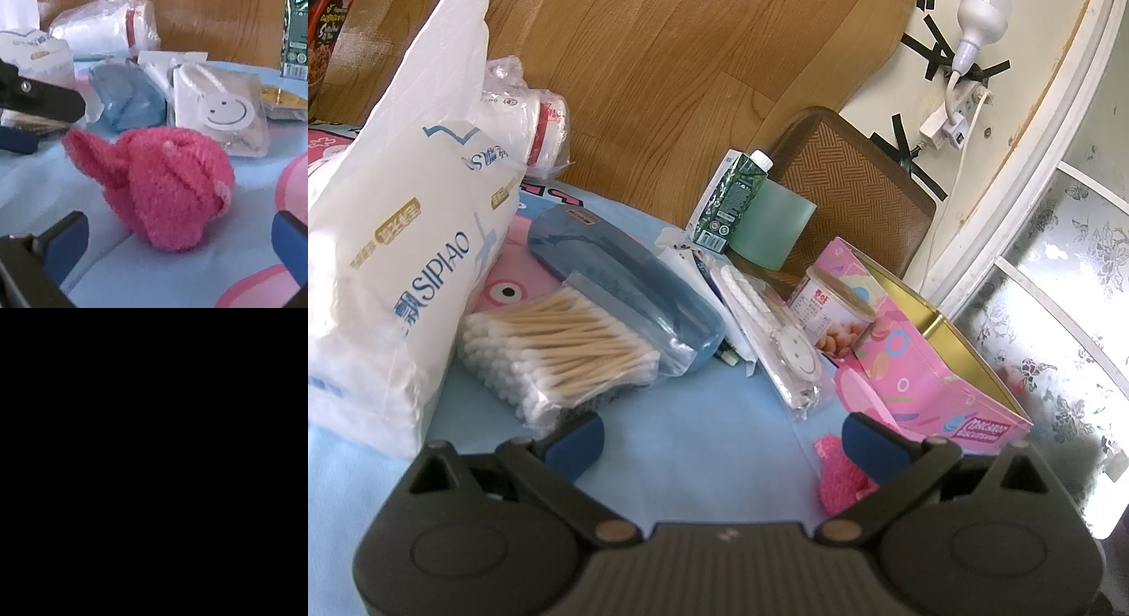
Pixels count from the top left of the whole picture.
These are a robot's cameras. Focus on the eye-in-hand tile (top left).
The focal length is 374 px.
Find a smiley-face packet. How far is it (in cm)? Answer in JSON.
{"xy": [222, 113], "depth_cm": 26.8}
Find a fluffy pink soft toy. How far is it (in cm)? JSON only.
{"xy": [171, 185], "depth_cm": 16.6}
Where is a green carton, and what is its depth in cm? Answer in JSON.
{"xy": [303, 27], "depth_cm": 44.3}
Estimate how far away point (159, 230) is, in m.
0.167
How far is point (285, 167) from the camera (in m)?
0.242
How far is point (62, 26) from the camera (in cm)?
52.9
